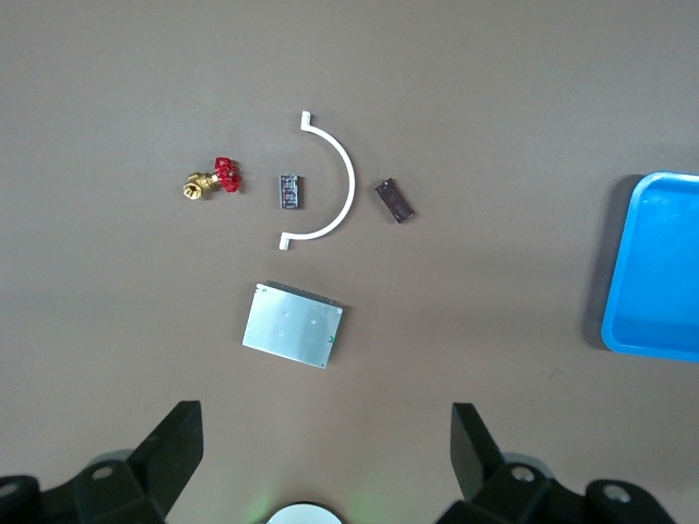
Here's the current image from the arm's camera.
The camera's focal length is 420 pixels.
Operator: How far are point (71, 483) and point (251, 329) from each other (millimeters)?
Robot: around 527mm
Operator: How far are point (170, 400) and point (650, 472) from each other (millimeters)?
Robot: around 788mm
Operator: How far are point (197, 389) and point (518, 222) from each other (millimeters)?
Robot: around 564mm
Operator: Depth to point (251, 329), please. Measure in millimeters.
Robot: around 625mm
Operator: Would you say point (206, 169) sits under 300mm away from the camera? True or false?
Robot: false
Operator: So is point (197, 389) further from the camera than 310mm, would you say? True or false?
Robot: true
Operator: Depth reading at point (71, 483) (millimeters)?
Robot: around 105mm
